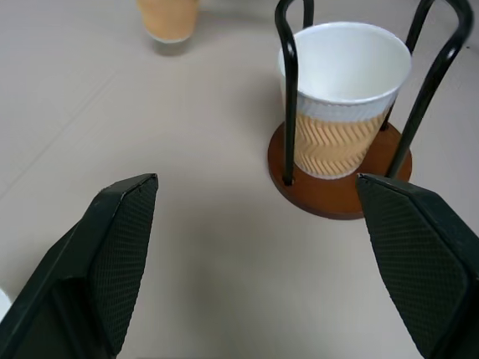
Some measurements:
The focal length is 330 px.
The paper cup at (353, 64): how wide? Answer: Approximately 55 millimetres.
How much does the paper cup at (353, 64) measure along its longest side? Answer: Approximately 104 millimetres.
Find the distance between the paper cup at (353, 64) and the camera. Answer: Approximately 222 millimetres.
